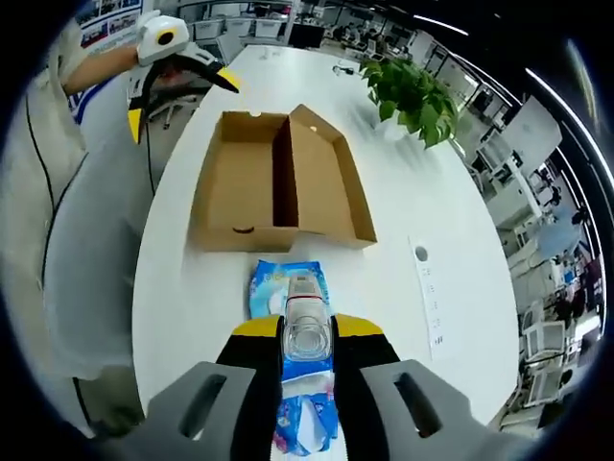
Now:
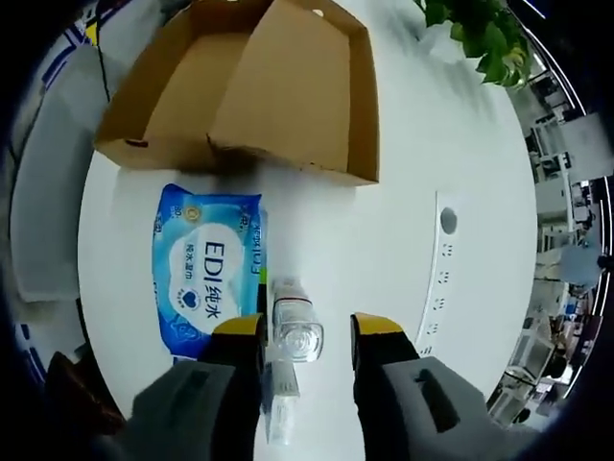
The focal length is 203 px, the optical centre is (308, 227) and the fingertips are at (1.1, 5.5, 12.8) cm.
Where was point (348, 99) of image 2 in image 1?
[344, 190]
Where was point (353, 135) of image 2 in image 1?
[353, 214]
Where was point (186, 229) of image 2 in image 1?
[276, 288]
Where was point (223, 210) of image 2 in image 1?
[299, 272]
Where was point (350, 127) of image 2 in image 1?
[350, 208]
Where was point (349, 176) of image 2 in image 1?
[360, 241]
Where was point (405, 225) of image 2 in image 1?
[395, 263]
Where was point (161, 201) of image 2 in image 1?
[256, 271]
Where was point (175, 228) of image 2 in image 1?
[267, 288]
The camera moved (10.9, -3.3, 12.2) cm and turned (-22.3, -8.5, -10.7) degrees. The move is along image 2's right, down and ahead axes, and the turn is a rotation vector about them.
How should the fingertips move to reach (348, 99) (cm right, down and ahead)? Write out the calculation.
Same point in image 1: (344, 190)
Lens distortion: too large to triangulate
Depth ≈ 22.5 cm
Right of the camera ≈ 5.3 cm
Down from the camera ≈ -16.8 cm
Offset = (right, down, depth) - fingertips = (5.3, -16.8, 22.5) - (1.1, 5.5, 12.8) = (4.2, -22.3, 9.7) cm
Is that point where the fingertips would close? no
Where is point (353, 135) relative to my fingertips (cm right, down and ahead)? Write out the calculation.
Same point in image 1: (353, 214)
Lens distortion: small
Without the rotation = (353, 214) rotated by (22.3, 8.5, 10.7) degrees = (403, 139)
Shift in x = 403 - 353 = 50 px
Pixels from centre = 403 - 308 = 95 px
Depth = (focal length × move right - pixels from centre × move ahead) / shift = (203 × 10.9 - 95 × 12.2) / 50 = (2212.7 - 1159) / 50 = 1053.7 / 50 = 21.1 cm
Right of the camera ≈ 5.2 cm
Down from the camera ≈ -10.4 cm
Offset = (right, down, depth) - fingertips = (5.2, -10.4, 21.1) - (1.1, 5.5, 12.8) = (4.1, -15.9, 8.3) cm
Is that point where the fingertips would close? no
